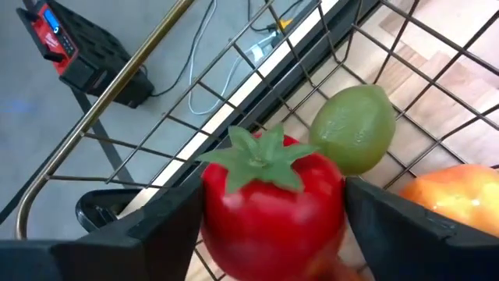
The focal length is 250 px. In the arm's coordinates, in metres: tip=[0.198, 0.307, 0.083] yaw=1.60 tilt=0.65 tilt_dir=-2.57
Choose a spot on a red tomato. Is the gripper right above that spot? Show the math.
Red tomato: pixel (273, 211)
Where the gripper would land: (275, 186)
Gap right in the picture: about 0.006 m
Gap up in the picture: about -0.008 m
Picture right, in the arm's axes = (cos(yaw), sin(yaw)) = (cos(1.60), sin(1.60)) = (-0.029, 1.000)
Picture up, in the arm's axes = (-sin(yaw), cos(yaw)) = (-1.000, -0.029)
Move = gap right * picture right + gap up * picture up = 0.006 * (-0.029, 1.000) + (-0.008) * (-1.000, -0.029) = (0.008, 0.006) m
Goal = tip + move = (0.198, 0.307) + (0.008, 0.006) = (0.206, 0.313) m
Length of the move = sqrt(0.008^2 + 0.006^2) = 0.010 m
Lined up (within 0.02 m)? 0.010 < 0.02, so yes
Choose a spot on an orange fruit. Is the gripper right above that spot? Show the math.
Orange fruit: pixel (460, 196)
Where the gripper would land: (275, 186)
Gap right in the picture: about 0.076 m
Gap up in the picture: about -0.004 m
Picture right, in the arm's axes = (cos(yaw), sin(yaw)) = (cos(1.60), sin(1.60)) = (-0.029, 1.000)
Picture up, in the arm's axes = (-sin(yaw), cos(yaw)) = (-1.000, -0.029)
Move = gap right * picture right + gap up * picture up = 0.076 * (-0.029, 1.000) + (-0.004) * (-1.000, -0.029) = (0.002, 0.076) m
Goal = tip + move = (0.198, 0.307) + (0.002, 0.076) = (0.200, 0.383) m
Length of the move = sqrt(0.002^2 + 0.076^2) = 0.076 m
Lined up (within 0.02 m)? 0.076 >= 0.02, so no
